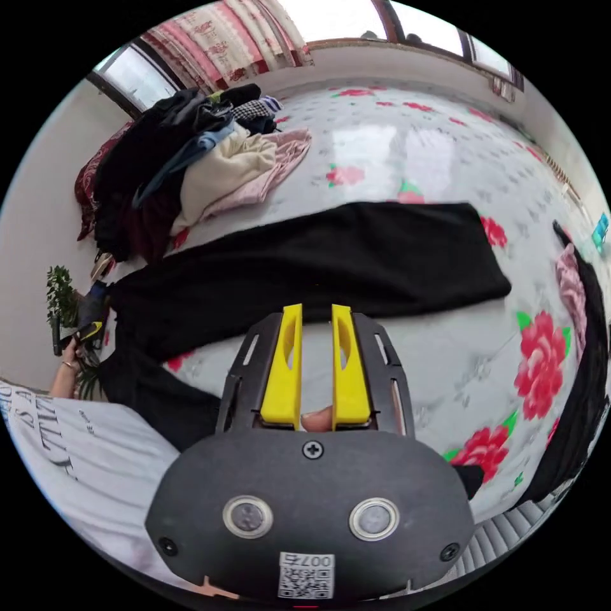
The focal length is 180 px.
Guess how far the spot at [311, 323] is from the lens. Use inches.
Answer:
11.5 in.
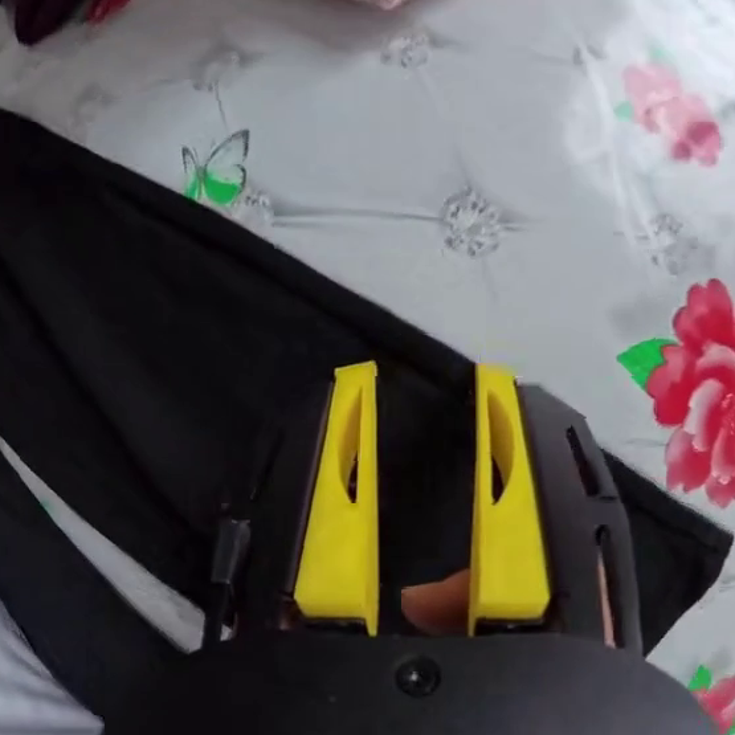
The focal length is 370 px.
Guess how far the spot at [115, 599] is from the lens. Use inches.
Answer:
8.4 in.
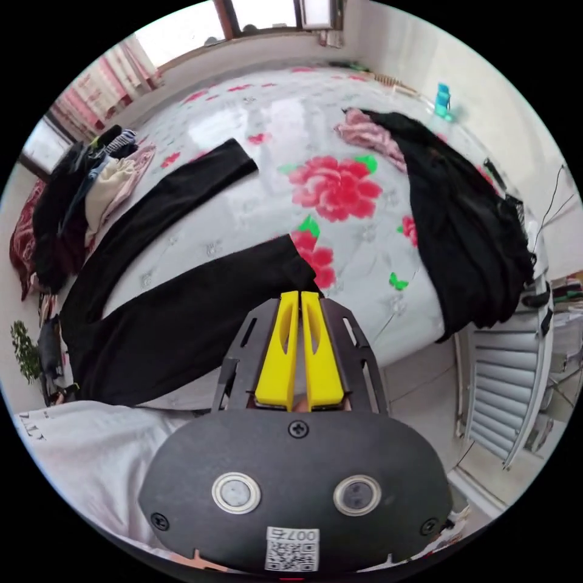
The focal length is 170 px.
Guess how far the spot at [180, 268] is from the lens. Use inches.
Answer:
13.7 in.
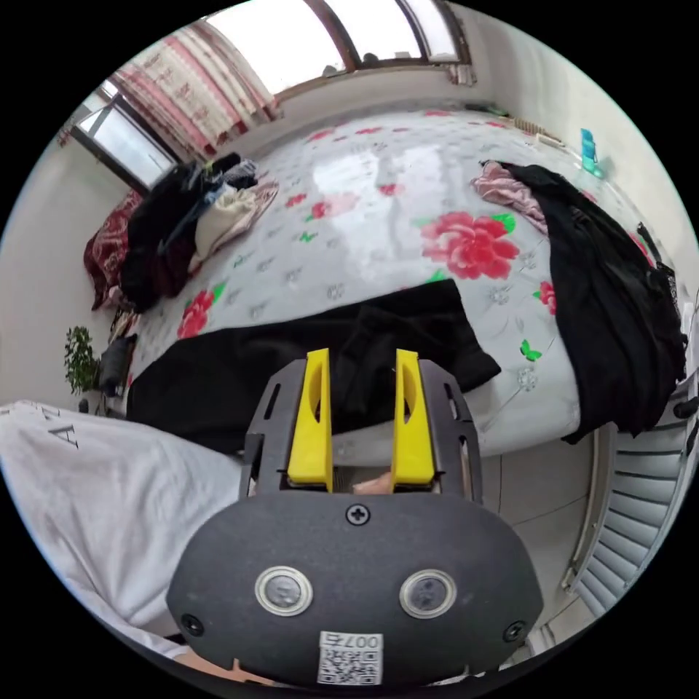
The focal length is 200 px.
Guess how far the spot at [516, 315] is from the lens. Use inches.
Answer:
11.7 in.
